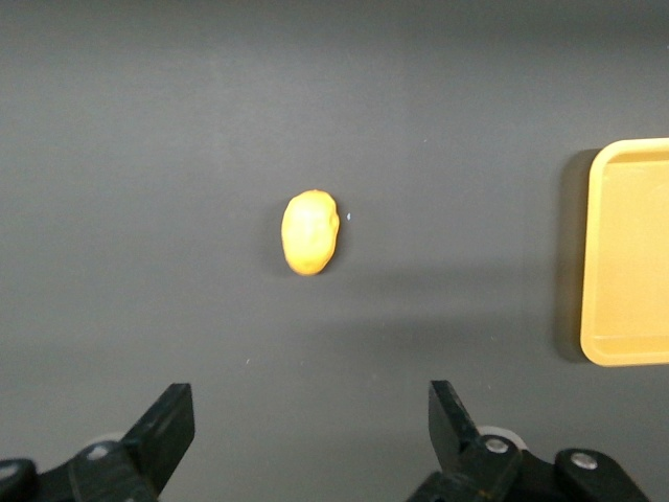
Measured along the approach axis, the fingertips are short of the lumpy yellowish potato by 0.264 metres.
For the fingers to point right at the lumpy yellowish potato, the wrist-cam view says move up.
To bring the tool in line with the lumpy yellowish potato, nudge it left.
